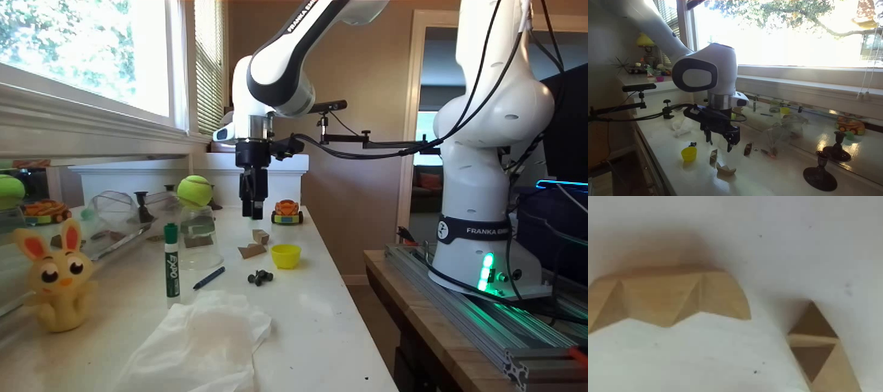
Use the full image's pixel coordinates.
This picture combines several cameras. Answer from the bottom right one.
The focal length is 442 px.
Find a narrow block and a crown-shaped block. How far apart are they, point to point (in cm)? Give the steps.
Narrow block: pixel (826, 365), depth ≈ 20.1 cm
Crown-shaped block: pixel (662, 295), depth ≈ 18.0 cm
Gap in the image plane ≈ 7.7 cm
Depth gap = 20.1 − 18.0 = 2.1 cm
Total distance = √(gap in the image plane² + depth gap²) = √(7.7² + 2.1²) = 8.0 cm
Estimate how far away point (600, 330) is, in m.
0.205
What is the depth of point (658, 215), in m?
0.189
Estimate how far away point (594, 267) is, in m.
0.194
